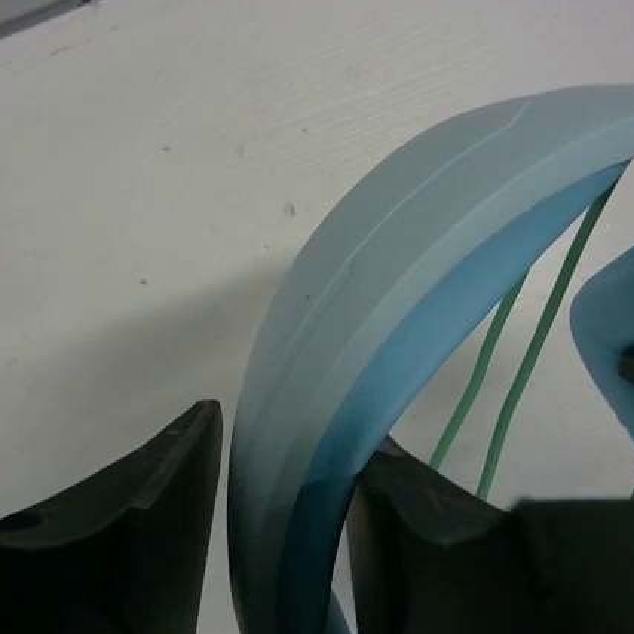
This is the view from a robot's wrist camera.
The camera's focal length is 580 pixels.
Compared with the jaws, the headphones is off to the right.
